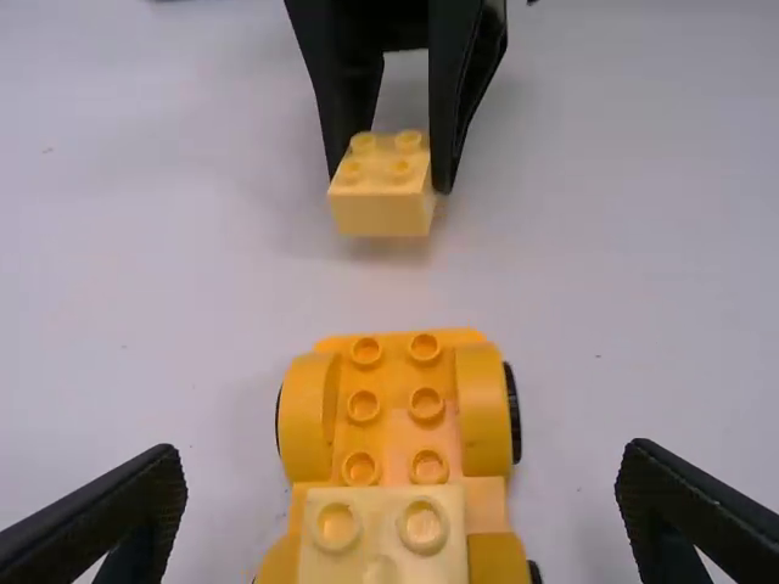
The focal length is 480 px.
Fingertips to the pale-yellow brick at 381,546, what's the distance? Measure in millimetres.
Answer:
I'd put it at 15 mm.
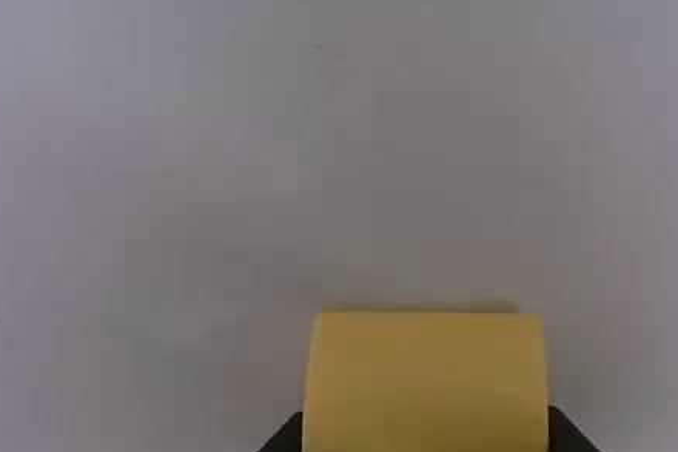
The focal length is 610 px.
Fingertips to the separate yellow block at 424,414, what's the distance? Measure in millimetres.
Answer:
I'd put it at 17 mm.
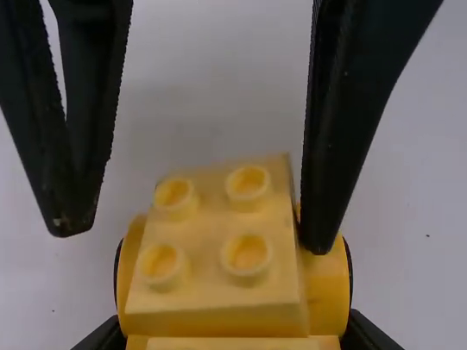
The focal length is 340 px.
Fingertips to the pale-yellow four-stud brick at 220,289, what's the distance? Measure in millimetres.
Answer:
I'd put it at 38 mm.
